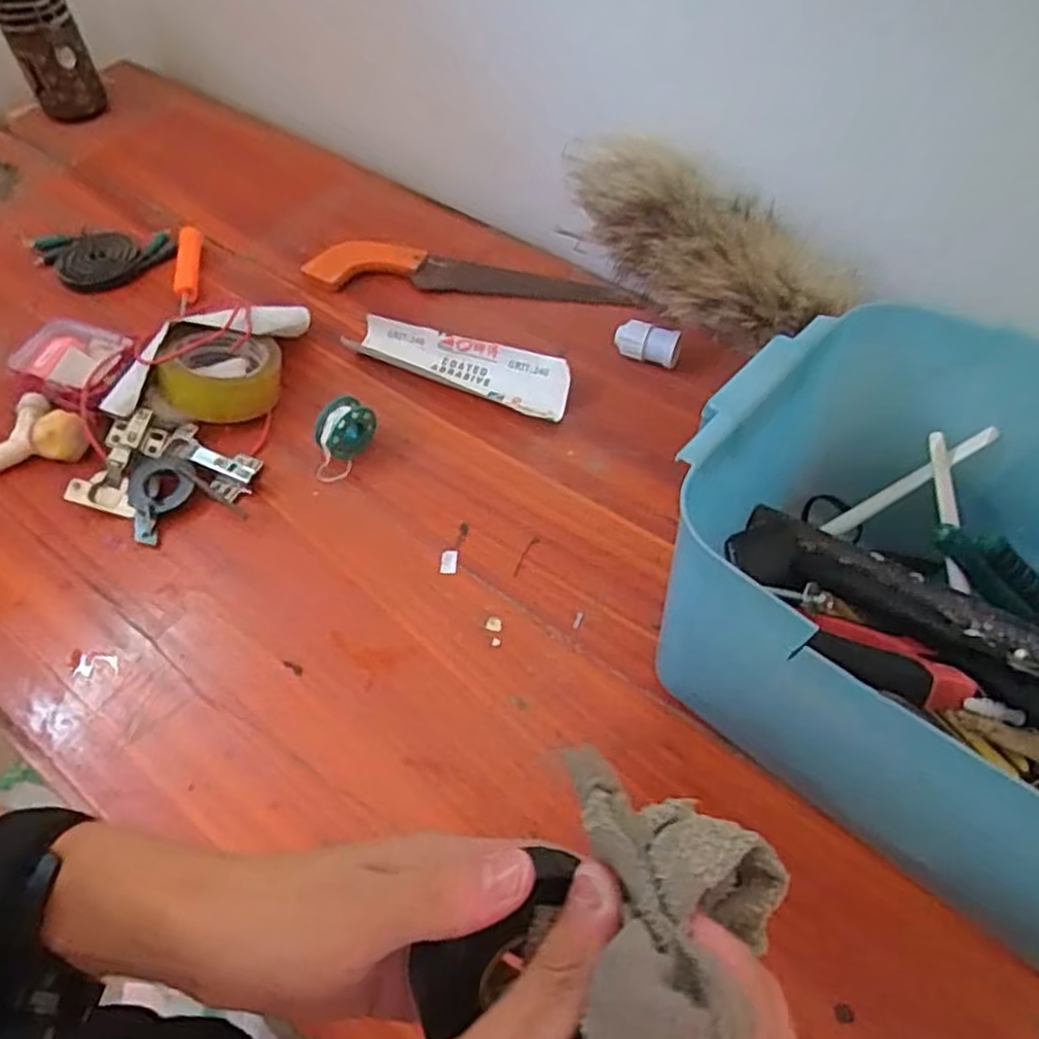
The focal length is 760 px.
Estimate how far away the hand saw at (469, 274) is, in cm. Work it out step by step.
Edge pixels: (304, 274), (632, 294)
Actual size ≈ 37.4 cm
Size in the image = √((632 − 304)² + (294 − 274)²) = 329 px
Distance from the camera = focal length × actual size ÷ size in the image = 760 × 37.4 ÷ 329 = 86.4 cm
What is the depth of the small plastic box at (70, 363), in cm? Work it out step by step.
Edge pixels: (24, 342), (115, 380)
Actual size ≈ 9.9 cm
Size in the image = √((115 − 24)² + (380 − 342)²) = 99 px
Distance from the camera = focal length × actual size ÷ size in the image = 760 × 9.9 ÷ 99 = 76.0 cm
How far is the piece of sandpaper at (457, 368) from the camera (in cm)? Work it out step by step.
Edge pixels: (345, 341), (569, 393)
Actual size ≈ 23.4 cm
Size in the image = √((569 − 345)² + (393 − 341)²) = 230 px
Distance from the camera = focal length × actual size ÷ size in the image = 760 × 23.4 ÷ 230 = 77.3 cm
